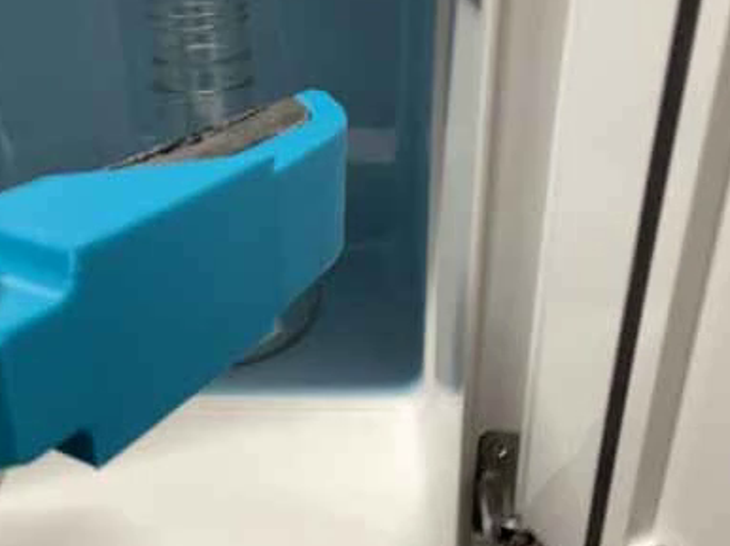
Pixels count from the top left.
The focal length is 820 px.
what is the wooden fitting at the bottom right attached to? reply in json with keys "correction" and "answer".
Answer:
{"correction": "the fitting is metal, not wooden", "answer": "the white frame"}
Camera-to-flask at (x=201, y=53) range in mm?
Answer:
369 millimeters.
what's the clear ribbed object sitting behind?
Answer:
the blue gripper finger
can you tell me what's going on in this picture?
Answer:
a blue gripper finger with a grey pad reaches in front of a clear ribbed object against a blue backdrop, with white panels and a metal fitting on the right.
